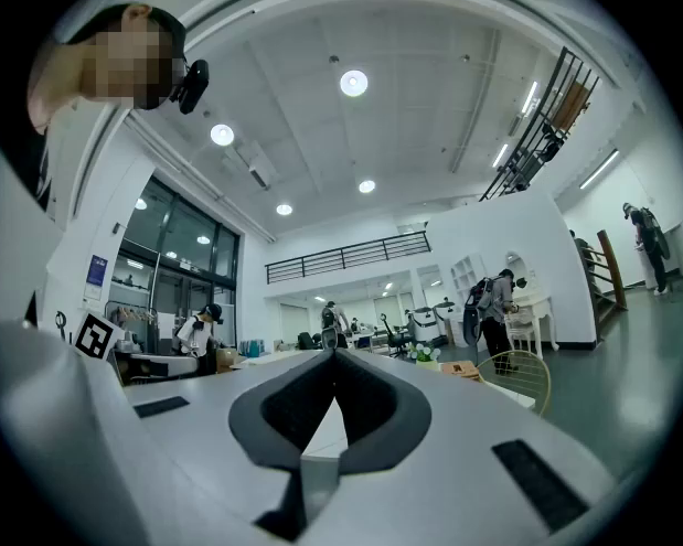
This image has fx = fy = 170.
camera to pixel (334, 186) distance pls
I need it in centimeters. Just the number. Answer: 582.0
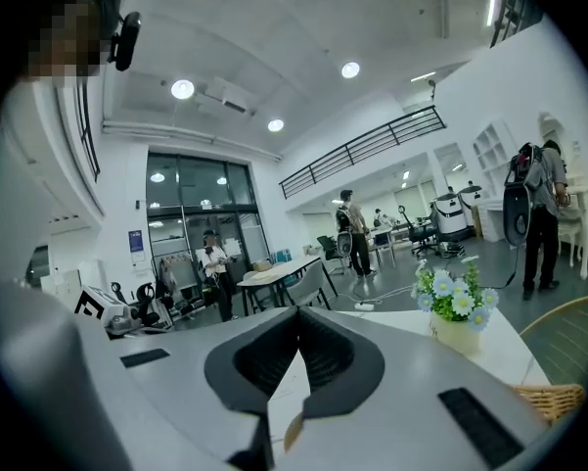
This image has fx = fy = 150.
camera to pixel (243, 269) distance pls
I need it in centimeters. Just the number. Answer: 443.0
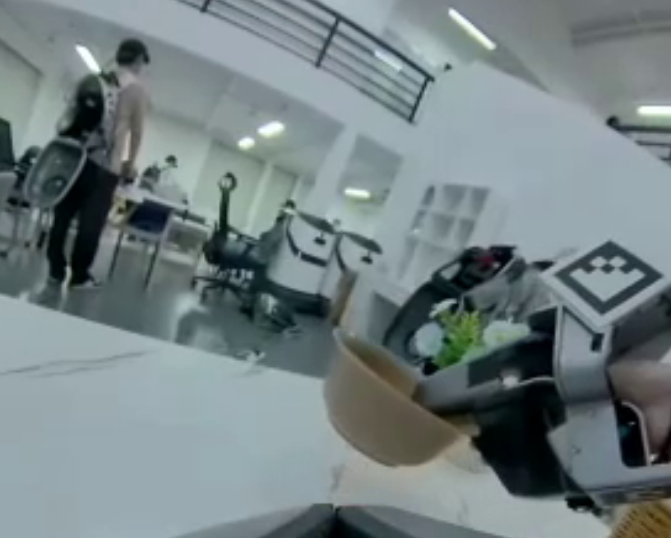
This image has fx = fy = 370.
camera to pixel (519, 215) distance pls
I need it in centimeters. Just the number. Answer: 310.0
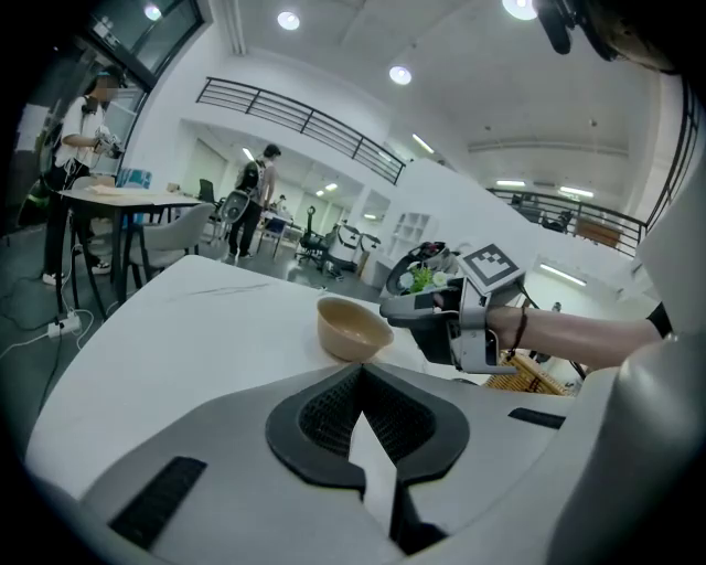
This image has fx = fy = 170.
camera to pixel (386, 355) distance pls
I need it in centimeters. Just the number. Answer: 26.6
